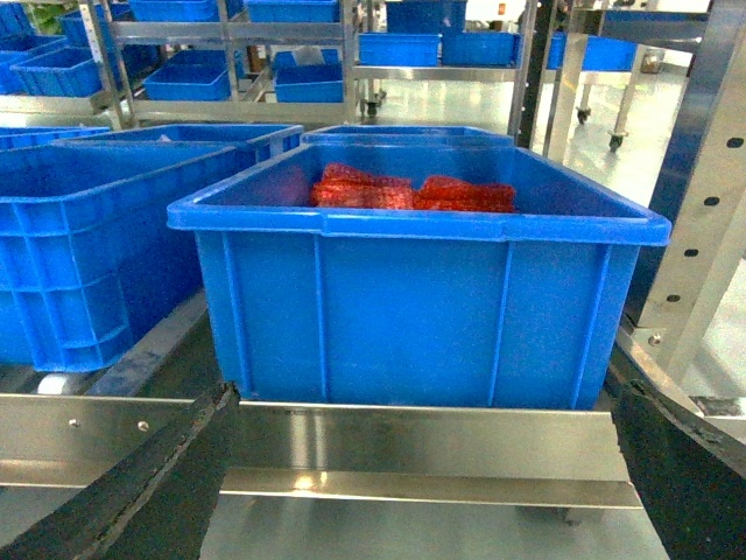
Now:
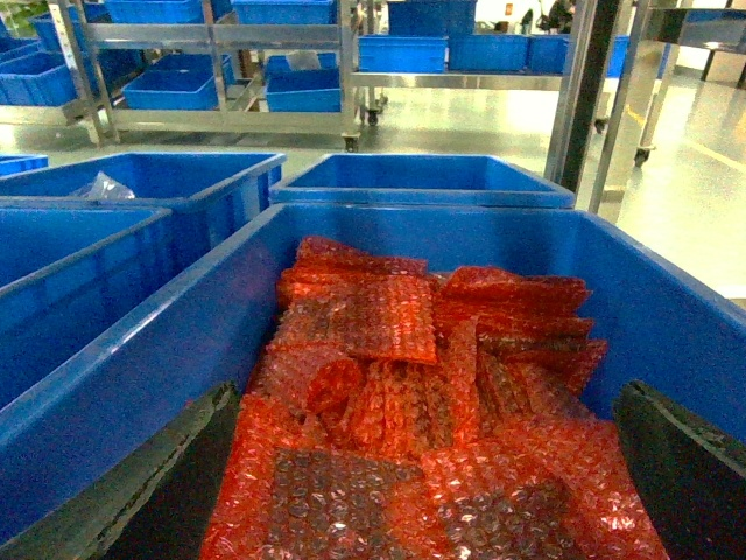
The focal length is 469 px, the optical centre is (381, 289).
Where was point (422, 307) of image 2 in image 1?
[406, 199]
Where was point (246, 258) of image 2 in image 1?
[296, 164]
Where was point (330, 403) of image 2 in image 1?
hidden
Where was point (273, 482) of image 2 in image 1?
hidden
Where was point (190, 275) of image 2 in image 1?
[271, 160]
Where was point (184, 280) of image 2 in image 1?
[269, 161]
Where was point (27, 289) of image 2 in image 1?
[176, 170]
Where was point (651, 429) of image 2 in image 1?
on the gripper
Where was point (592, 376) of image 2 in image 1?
hidden
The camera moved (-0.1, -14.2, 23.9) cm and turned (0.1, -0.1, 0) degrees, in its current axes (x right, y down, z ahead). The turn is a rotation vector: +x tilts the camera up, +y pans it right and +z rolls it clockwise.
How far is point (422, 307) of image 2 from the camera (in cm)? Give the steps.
In image 1: (406, 199)
Lens distortion: small
With the camera's turn undone = (406, 199) rotated by (-0.1, 0.1, 0) degrees = (407, 200)
Parallax in y = 200 − 307 = -107 px
Pixels from centre = 200 − 289 = -89 px
Depth = (focal length × move down − pixels from centre × move ahead) ÷ parallax = (469 × (-14.2) − (-89) × 23.9) ÷ (-107) = (-6659.8 − (-2127.1)) ÷ (-107) = -4532.7 ÷ (-107) = 42.4 cm
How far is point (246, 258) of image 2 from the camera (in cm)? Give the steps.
In image 1: (296, 164)
Lens distortion: small
With the camera's turn undone = (296, 164) rotated by (-0.1, 0.1, 0) degrees = (297, 165)
Parallax in y = 165 − 258 = -93 px
Pixels from centre = 165 − 289 = -124 px
Depth = (focal length × move down − pixels from centre × move ahead) ÷ parallax = (469 × (-14.2) − (-124) × 23.9) ÷ (-93) = (-6659.8 − (-2963.6)) ÷ (-93) = -3696.2 ÷ (-93) = 39.7 cm
